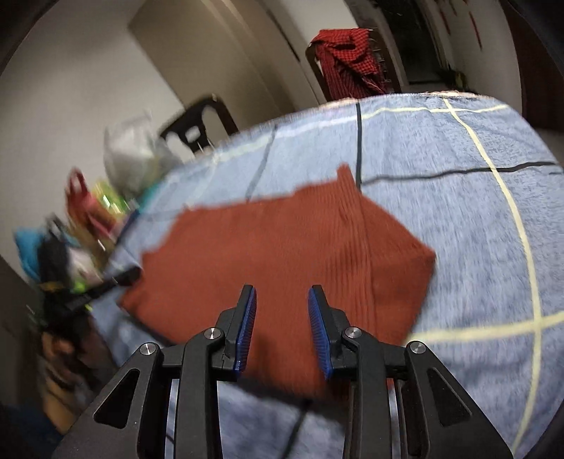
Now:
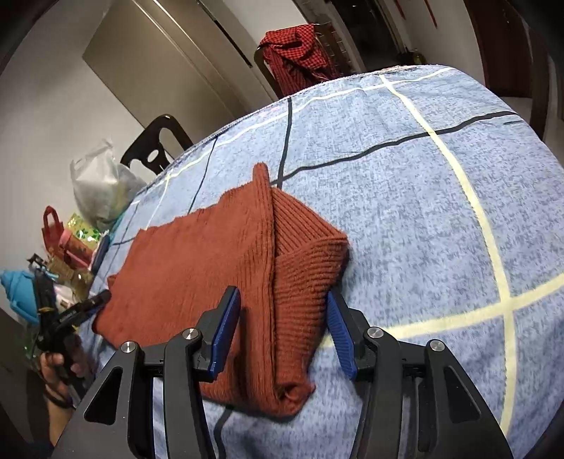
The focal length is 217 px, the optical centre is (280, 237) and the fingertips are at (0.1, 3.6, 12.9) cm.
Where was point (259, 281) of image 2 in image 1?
[360, 282]
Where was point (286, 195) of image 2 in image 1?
[371, 202]
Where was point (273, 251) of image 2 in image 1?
[369, 255]
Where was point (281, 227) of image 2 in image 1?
[371, 232]
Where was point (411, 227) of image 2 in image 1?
[479, 251]
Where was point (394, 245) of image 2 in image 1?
[468, 264]
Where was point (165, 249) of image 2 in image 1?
[221, 233]
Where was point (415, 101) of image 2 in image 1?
[479, 134]
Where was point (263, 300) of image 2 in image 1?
[367, 299]
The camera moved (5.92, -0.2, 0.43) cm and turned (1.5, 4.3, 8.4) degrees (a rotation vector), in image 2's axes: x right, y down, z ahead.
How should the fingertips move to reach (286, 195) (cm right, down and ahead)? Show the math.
Match in image 1: (371, 202)
Lens distortion: too large to triangulate
Estimated depth ≈ 17.3 cm
Right of the camera = (x − centre x) × depth ÷ focal length = (286 − 280) × 17.3 ÷ 217 = 0.5 cm
Down from the camera = (y − centre y) × depth ÷ focal length = (195 − 237) × 17.3 ÷ 217 = -3.3 cm
Offset = (right, down, depth) − fingertips = (0.5, -3.3, 17.3) − (0.1, 3.6, 12.9) = (0.4, -6.9, 4.4) cm
Would closing now pinch that exact spot? no
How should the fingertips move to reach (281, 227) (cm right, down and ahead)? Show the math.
Match in image 1: (371, 232)
Lens distortion: too large to triangulate
Estimated depth ≈ 15.5 cm
Right of the camera = (x − centre x) × depth ÷ focal length = (281 − 280) × 15.5 ÷ 217 = 0.1 cm
Down from the camera = (y − centre y) × depth ÷ focal length = (227 − 237) × 15.5 ÷ 217 = -0.7 cm
Offset = (right, down, depth) − fingertips = (0.1, -0.7, 15.5) − (0.1, 3.6, 12.9) = (0.0, -4.3, 2.6) cm
Would closing now pinch that exact spot? no
